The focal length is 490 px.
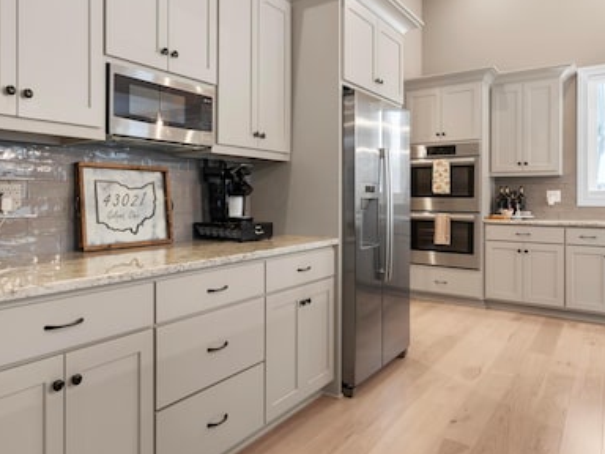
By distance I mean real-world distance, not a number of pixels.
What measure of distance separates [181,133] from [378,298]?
1721mm

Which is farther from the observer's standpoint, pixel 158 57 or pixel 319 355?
pixel 319 355

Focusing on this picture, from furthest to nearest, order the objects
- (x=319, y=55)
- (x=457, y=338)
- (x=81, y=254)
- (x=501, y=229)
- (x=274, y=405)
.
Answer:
(x=501, y=229)
(x=457, y=338)
(x=319, y=55)
(x=274, y=405)
(x=81, y=254)

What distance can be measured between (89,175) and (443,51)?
5.30m

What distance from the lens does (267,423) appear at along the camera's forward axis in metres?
2.43

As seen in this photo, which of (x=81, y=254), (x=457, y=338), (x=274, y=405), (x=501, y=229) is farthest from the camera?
(x=501, y=229)

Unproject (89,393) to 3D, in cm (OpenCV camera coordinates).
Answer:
(-68, 52, 151)

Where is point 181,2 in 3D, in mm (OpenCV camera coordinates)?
(-577, -1074, 2219)

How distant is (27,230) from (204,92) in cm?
106

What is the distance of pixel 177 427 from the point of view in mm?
1873

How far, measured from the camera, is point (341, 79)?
2.91 meters

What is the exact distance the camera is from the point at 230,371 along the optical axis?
2.15 m

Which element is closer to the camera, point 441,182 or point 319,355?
point 319,355

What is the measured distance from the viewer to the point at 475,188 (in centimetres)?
520

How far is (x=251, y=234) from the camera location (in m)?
2.66

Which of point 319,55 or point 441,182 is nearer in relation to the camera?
point 319,55

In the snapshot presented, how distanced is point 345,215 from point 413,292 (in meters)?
3.03

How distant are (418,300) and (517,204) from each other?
149cm

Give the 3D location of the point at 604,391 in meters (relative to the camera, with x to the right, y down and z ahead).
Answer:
(1.82, 0.99, 3.33)

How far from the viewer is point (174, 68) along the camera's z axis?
2188 millimetres

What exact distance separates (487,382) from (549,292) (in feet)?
6.92

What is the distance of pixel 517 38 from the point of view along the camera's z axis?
576 cm

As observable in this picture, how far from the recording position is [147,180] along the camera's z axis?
245 centimetres
